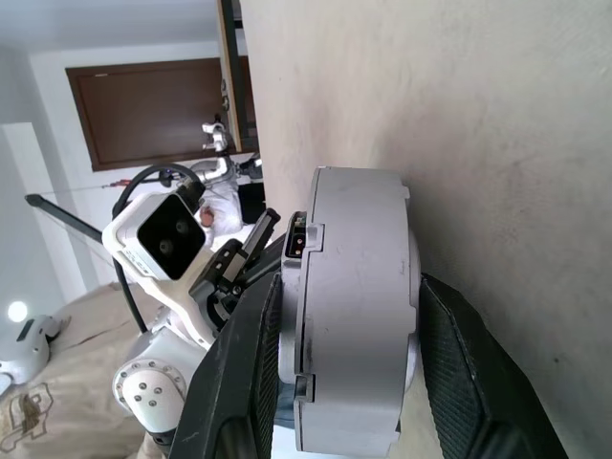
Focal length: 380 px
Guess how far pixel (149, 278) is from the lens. 20.4 cm.
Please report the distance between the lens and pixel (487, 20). 8.5 cm.
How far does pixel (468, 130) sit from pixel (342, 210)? 4.0 cm.
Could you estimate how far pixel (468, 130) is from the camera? 9.8 cm.
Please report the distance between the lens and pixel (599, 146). 6.5 cm.
